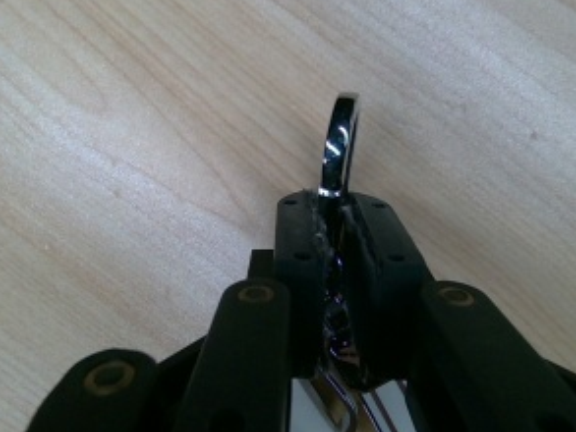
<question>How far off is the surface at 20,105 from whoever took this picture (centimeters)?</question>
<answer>11.2cm</answer>
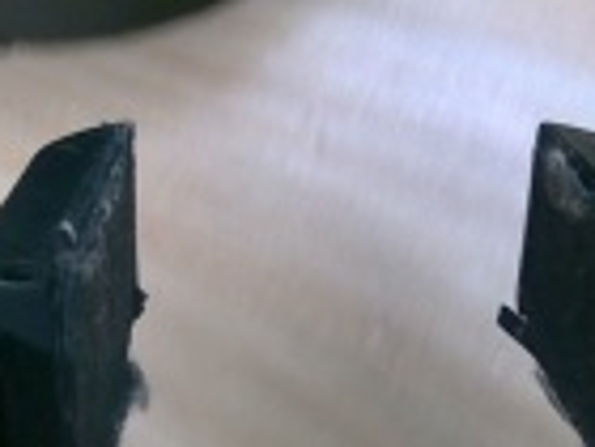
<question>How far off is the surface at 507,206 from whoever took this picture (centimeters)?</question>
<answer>15.8cm</answer>
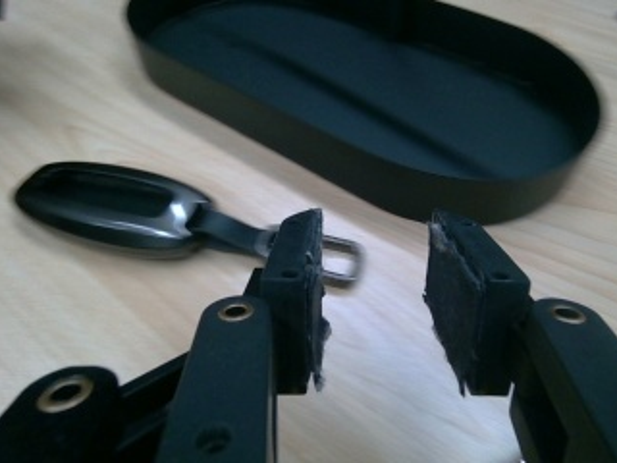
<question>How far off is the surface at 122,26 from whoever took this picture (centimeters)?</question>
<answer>31.2cm</answer>
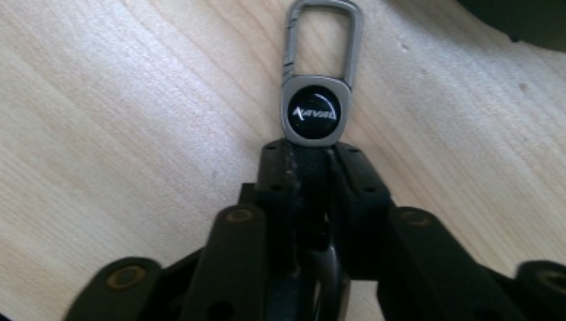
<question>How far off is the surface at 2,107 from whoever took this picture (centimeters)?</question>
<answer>10.2cm</answer>
